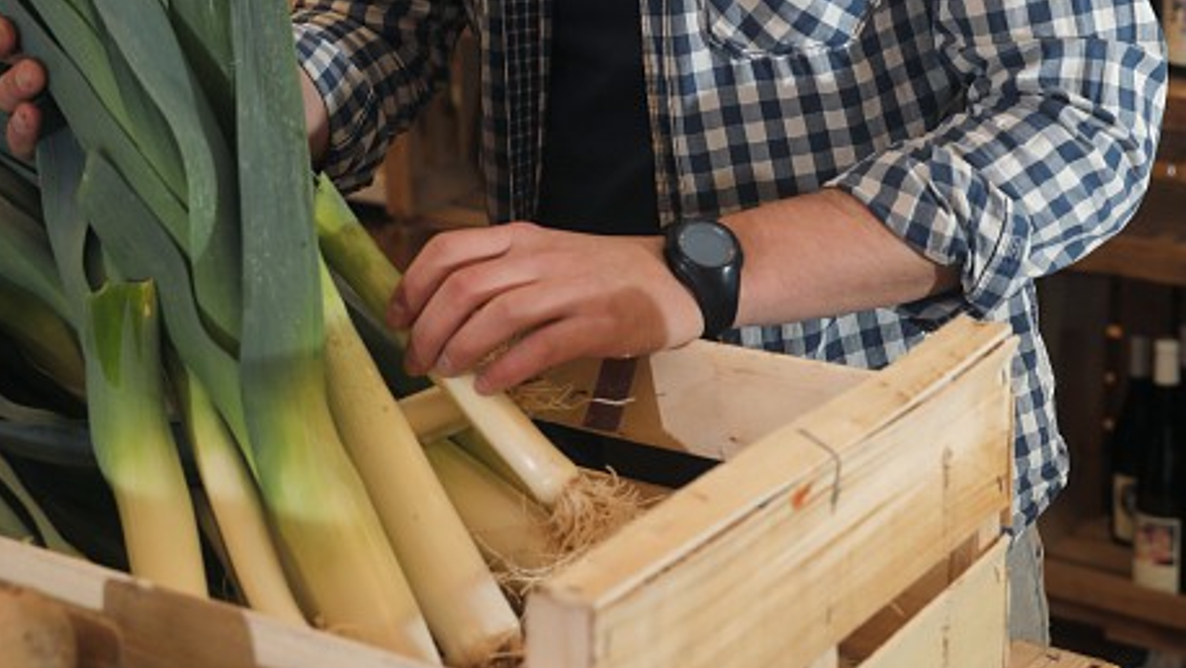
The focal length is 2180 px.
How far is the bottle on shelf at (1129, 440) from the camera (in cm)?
343.9
